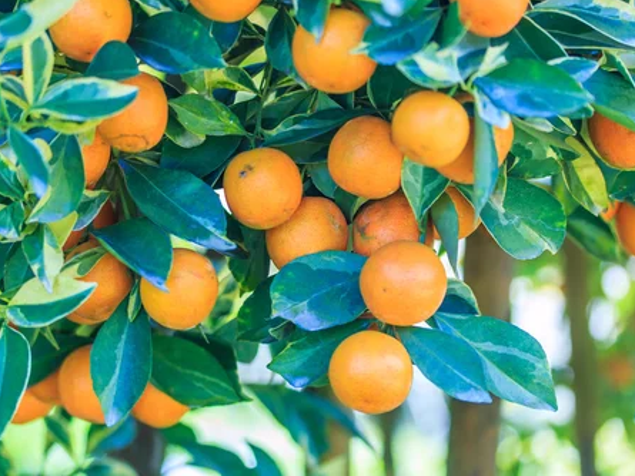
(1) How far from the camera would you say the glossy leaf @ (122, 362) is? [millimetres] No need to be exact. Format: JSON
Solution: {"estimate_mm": 936}
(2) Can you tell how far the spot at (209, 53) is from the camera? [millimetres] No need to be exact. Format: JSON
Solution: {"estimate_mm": 863}
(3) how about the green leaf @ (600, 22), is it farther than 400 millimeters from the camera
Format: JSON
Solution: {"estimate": true}
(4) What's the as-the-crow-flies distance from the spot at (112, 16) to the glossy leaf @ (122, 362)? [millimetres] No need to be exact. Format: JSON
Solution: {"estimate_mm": 214}
